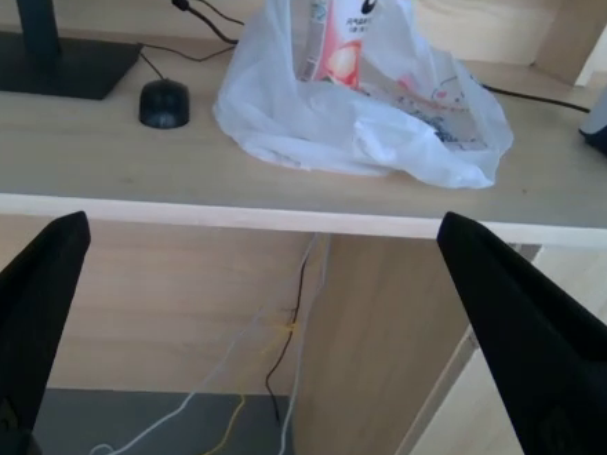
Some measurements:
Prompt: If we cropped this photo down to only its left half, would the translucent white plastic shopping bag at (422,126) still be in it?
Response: no

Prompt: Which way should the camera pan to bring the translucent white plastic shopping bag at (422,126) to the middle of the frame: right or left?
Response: right

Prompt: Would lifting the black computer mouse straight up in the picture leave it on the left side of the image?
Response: yes

